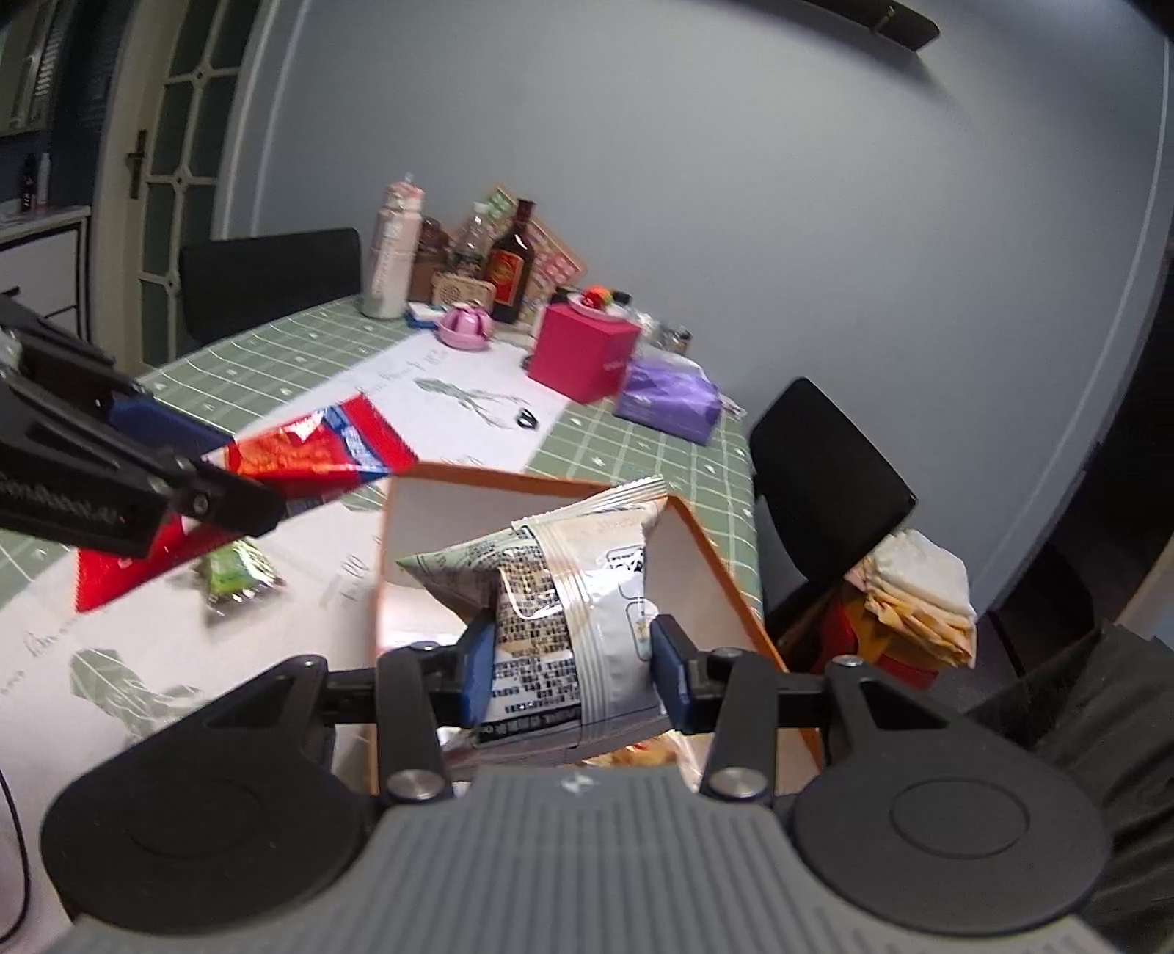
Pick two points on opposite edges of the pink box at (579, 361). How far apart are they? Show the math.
Real size ≈ 12.4 cm
Edges: (569, 397), (593, 318)
Size in the image = sqrt((593 - 569)^2 + (397 - 318)^2) = 83 px
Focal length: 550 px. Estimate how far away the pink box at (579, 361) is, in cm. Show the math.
Depth = focal length * real size / size in the image = 550 * 12.4 / 83 = 82.2 cm
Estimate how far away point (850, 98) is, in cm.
74.6
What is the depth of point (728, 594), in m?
0.337
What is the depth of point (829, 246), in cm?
90.0
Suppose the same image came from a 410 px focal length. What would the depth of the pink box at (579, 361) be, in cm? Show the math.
Depth = focal length * real size / size in the image = 410 * 12.4 / 83 = 61.3 cm
